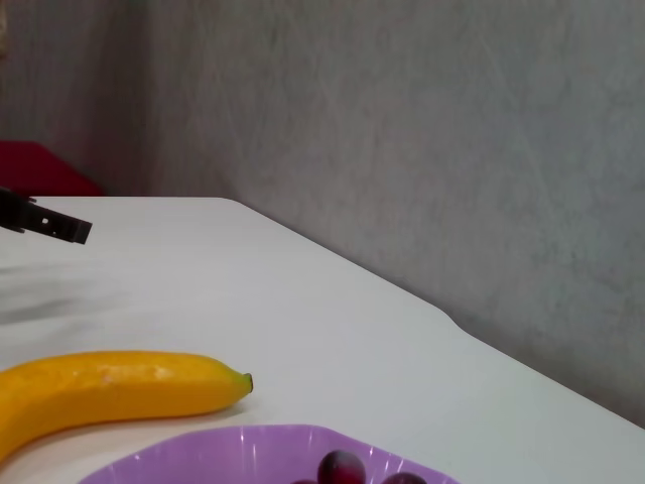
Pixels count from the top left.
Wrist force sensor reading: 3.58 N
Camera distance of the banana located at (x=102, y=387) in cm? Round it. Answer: 34
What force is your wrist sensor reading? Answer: My wrist force sensor is reading 3.58 N.
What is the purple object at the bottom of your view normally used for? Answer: It is normally used for holding or serving food.
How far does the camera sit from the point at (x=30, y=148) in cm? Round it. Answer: 137
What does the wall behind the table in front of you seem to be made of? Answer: Bare concrete or plaster
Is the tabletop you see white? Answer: Yes, it is white.
